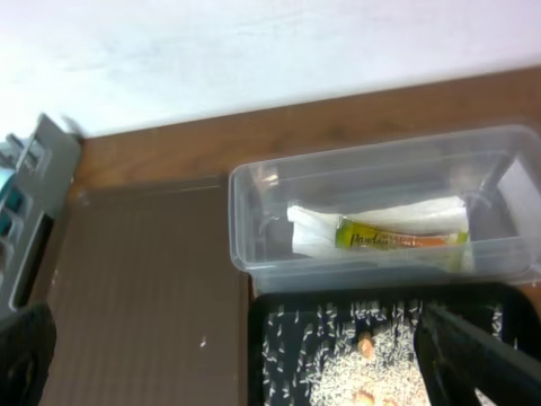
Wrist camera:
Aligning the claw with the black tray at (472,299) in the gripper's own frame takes 25 cm right and 18 cm down.
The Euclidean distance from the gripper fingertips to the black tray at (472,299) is 39 cm.
